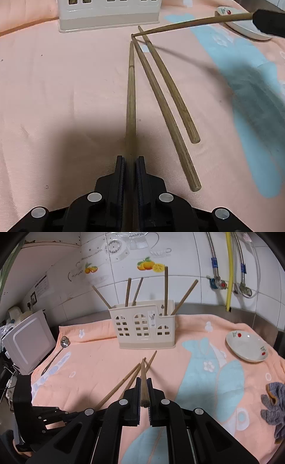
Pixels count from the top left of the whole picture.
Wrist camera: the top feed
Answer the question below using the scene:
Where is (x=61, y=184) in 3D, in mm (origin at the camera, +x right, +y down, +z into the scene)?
(-55, 48, 111)

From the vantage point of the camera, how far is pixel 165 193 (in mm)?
81

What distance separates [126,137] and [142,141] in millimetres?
13

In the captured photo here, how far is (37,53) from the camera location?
0.210m

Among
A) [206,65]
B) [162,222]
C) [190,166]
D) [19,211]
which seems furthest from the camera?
[206,65]

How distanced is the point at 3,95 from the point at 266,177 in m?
0.280

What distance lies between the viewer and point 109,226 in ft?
0.200

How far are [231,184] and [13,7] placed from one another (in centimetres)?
41.4

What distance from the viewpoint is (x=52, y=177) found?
11.3 cm

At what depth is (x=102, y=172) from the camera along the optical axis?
12.3 cm

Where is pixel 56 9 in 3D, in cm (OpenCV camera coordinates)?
(-16.3, -20.8, 27.9)

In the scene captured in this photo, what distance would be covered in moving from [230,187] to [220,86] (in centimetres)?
13.0

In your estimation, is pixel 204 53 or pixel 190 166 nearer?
pixel 190 166

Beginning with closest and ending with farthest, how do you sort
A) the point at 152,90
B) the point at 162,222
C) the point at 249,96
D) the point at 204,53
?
the point at 162,222
the point at 152,90
the point at 249,96
the point at 204,53

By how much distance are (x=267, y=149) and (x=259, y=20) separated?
126 millimetres

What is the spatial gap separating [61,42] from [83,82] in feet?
0.360

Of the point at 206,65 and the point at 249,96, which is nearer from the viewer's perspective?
the point at 249,96

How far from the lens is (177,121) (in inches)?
6.45

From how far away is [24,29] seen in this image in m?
0.261

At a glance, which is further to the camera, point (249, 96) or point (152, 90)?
point (249, 96)

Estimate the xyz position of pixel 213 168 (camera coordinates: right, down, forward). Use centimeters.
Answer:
(5.8, 4.2, 13.7)

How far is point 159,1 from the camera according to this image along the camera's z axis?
0.961ft

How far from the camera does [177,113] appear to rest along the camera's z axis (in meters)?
0.170
